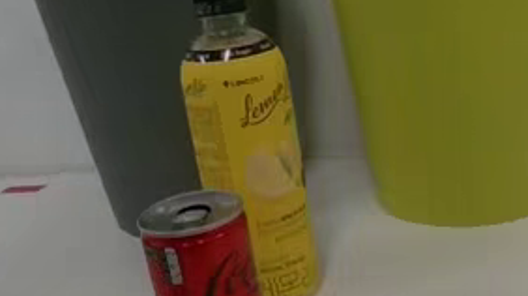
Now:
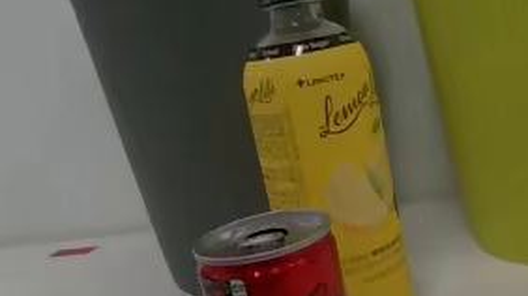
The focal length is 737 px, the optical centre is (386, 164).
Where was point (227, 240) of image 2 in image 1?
[163, 214]
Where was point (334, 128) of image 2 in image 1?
[252, 119]
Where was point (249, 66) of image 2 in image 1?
[185, 65]
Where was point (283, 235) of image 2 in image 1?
[207, 212]
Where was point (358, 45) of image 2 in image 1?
[276, 50]
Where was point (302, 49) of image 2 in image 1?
[229, 55]
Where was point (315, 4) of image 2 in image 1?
[241, 16]
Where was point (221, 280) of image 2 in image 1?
[158, 247]
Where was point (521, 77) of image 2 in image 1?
[416, 73]
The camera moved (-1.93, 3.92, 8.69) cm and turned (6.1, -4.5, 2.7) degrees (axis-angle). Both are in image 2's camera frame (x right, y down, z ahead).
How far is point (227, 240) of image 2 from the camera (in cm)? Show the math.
Match in image 1: (163, 214)
Lens distortion: small
With the camera's turn undone = (163, 214) rotated by (-6.1, 4.5, -2.7) degrees = (227, 301)
Disparity in y = 301 - 240 = 61 px
Pixels from centre = 301 - 164 = 137 px
Depth = (focal length * move down - pixels from centre * move ahead) / disparity = (737 * 3.92 - 137 * 8.69) / 61 = (2889.04 - 1190.53) / 61 = 1698.51 / 61 = 27.8 cm
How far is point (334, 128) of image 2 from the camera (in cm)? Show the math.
Match in image 1: (252, 119)
Lens distortion: small
With the camera's turn undone = (252, 119) rotated by (-6.1, 4.5, -2.7) degrees = (311, 203)
Disparity in y = 203 - 128 = 75 px
Pixels from centre = 203 - 164 = 39 px
Depth = (focal length * move down - pixels from centre * move ahead) / disparity = (737 * 3.92 - 39 * 8.69) / 75 = (2889.04 - 338.91) / 75 = 2550.13 / 75 = 34.0 cm
